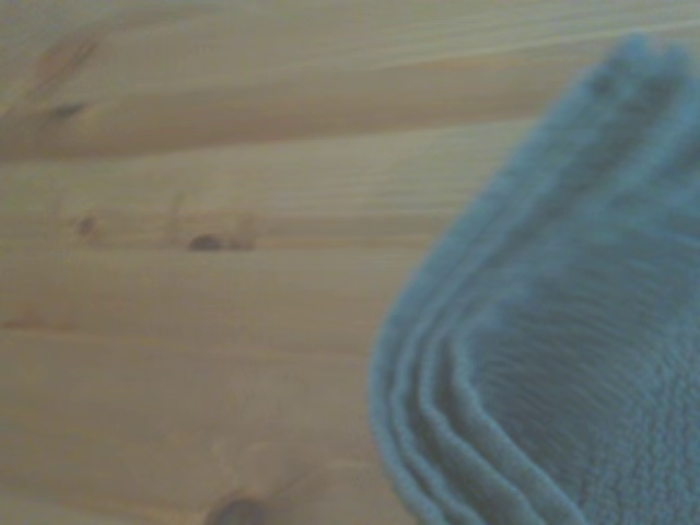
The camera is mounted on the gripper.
> Need depth of the surface at (597, 31) from the camera. A rough figure will do. Write numbers in words.
twenty-four centimetres
> What distance is the surface at (618, 27) from the camera at? A rough figure will do. Write numbers in words.
twenty-four centimetres
> Depth to the surface at (667, 34), please. A rough figure will do. Write numbers in words.
twenty-three centimetres
> How much distance separates the camera from the surface at (488, 101)? A rough figure will do. Write numbers in words.
twenty-five centimetres
> Give me the direct distance from the surface at (618, 27) to the surface at (488, 101). A rough figure will do. Write numbers in words.
five centimetres
